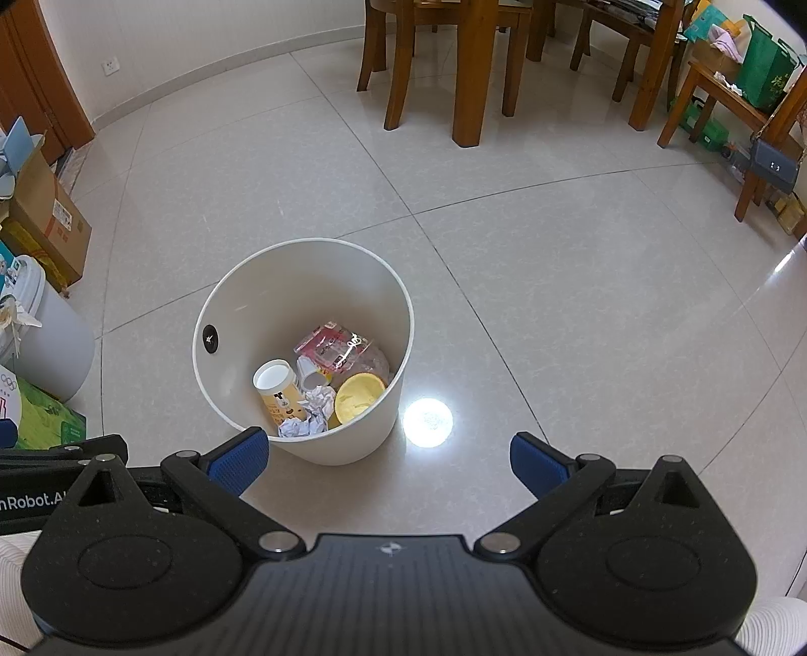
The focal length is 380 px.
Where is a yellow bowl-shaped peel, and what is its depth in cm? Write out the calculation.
Location: (358, 396)
Edge pixels: (335, 412), (379, 376)
Size in pixels = sqrt((379 - 335)^2 + (412 - 376)^2) = 57 px
Real size: about 7.7 cm
Distance from the camera = focal length * real size / size in pixels = 380 * 7.7 / 57 = 51.3 cm
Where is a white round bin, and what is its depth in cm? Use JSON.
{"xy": [237, 293], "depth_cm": 45.1}
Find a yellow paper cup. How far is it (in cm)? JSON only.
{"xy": [276, 389], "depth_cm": 48.9}
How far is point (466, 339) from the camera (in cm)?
67.1
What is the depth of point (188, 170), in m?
0.953
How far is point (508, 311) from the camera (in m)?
0.698
